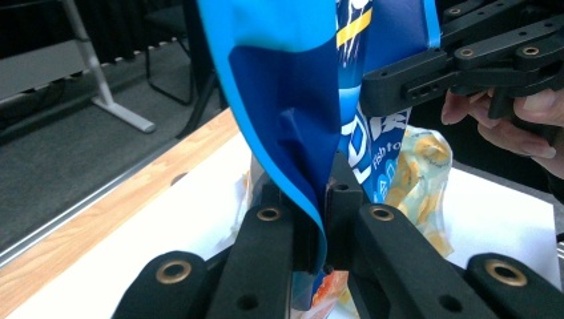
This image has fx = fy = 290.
Relative to the camera, the spot at (452, 71) sits at a depth of 13.4 cm.
A straight line from the spot at (456, 192) to the spot at (104, 104) would be 180.3 cm long.
From the viewpoint of this photo, the spot at (193, 61) is 145.5 cm away.
The distance from the camera to the spot at (322, 259) is 7.9 cm.
Of the spot at (456, 192) and the spot at (104, 104), the lower depth value goes to the spot at (456, 192).
Of the spot at (80, 162) and the spot at (414, 21), the one sitting further away is the spot at (80, 162).
